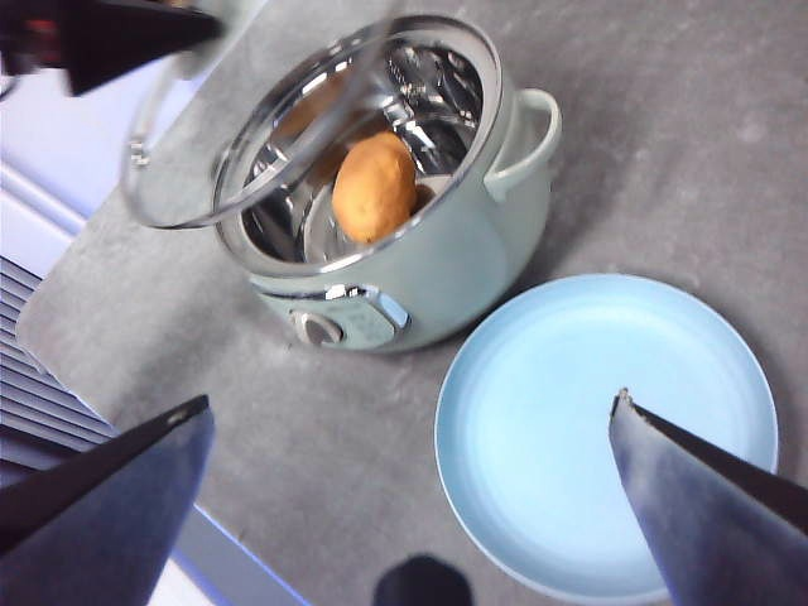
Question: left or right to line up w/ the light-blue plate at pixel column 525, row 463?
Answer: Confirmed: right.

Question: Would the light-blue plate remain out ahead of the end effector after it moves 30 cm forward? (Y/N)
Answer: N

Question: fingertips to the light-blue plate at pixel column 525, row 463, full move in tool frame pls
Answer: Go 7.4 cm right, 16.2 cm down and 19.4 cm forward.

